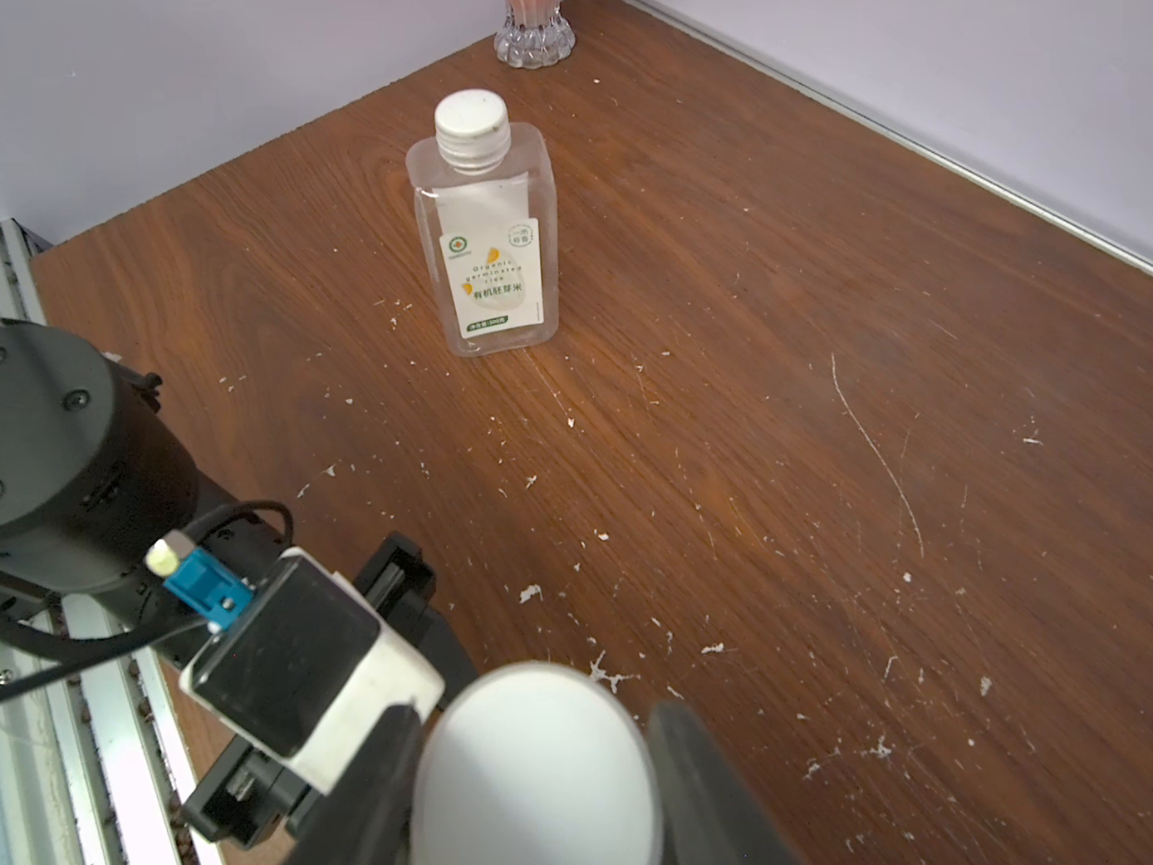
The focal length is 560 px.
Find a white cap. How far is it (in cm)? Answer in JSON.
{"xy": [470, 113], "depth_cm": 30.3}
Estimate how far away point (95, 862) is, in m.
0.28
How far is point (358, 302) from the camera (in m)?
0.46
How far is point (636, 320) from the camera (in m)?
0.44
